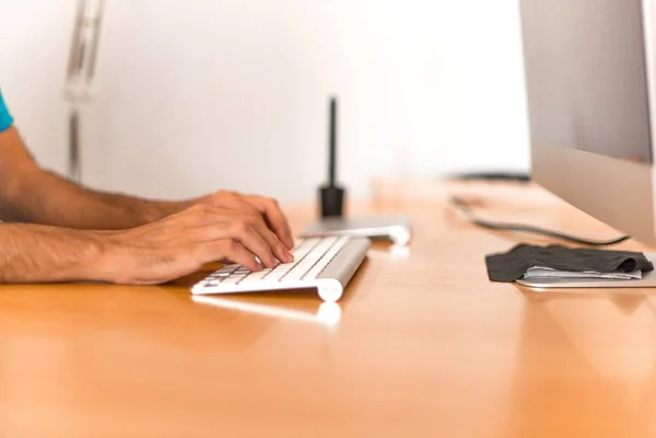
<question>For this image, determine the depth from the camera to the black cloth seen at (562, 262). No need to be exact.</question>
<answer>The scene depth at the black cloth seen at (562, 262) is 1.2 m.</answer>
